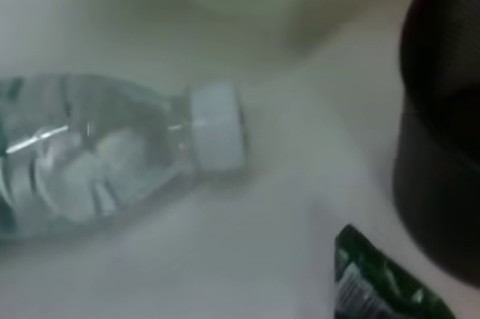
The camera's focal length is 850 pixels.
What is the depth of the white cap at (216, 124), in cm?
31.3
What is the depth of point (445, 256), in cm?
29.3
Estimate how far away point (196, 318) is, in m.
0.315
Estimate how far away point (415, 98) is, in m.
0.228
